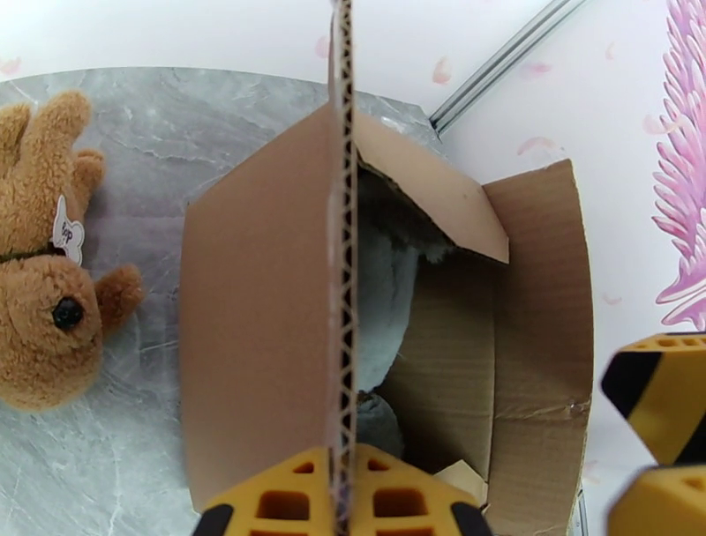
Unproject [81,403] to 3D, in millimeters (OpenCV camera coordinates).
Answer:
(-211, 103, 223)

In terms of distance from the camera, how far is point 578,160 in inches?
19.85

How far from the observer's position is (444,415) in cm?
23.0

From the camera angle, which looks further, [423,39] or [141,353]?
[423,39]

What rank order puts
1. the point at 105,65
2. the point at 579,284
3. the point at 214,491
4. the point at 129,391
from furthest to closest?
the point at 105,65 > the point at 129,391 > the point at 214,491 > the point at 579,284

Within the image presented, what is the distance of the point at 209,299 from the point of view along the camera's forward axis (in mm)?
203

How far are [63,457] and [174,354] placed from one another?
0.471ft

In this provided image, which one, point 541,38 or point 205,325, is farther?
point 541,38

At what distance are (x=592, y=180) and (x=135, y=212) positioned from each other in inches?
25.30

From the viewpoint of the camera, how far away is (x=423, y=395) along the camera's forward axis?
0.245 m

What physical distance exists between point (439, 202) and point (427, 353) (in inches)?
5.19

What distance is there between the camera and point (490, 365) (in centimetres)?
21.0

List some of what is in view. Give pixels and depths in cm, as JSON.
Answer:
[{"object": "brown teddy bear", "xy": [44, 291], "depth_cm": 15.3}]

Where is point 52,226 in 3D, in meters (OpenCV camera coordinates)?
(-0.193, -0.032, 0.182)

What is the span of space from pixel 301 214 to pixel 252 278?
0.042 m

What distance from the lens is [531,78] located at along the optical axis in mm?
539

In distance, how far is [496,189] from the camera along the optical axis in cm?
21.2

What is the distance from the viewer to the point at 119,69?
355 millimetres
